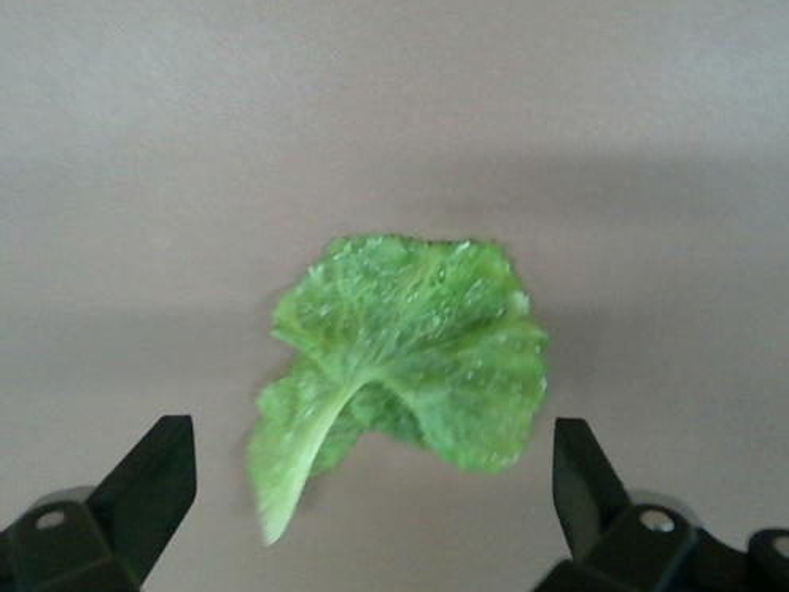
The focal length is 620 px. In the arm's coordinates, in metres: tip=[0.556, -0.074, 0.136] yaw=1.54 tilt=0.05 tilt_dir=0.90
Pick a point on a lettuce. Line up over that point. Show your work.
Lettuce: at (419, 344)
Where the gripper would land: (380, 319)
Error right in the image: about 0.017 m
Error up in the image: about -0.012 m
Image right, in the arm's axes = (cos(yaw), sin(yaw)) = (cos(1.54), sin(1.54)) = (0.031, 1.000)
Image up, in the arm's axes = (-sin(yaw), cos(yaw)) = (-1.000, 0.031)
Move = error right * image right + error up * image up = 0.017 * (0.031, 1.000) + (-0.012) * (-1.000, 0.031) = (0.013, 0.017) m
New position = tip + move = (0.556, -0.074) + (0.013, 0.017) = (0.569, -0.057) m
Length of the move = sqrt(0.013^2 + 0.017^2) = 0.021 m
Already lined up (within 0.02 m)? 0.021 >= 0.02, so no
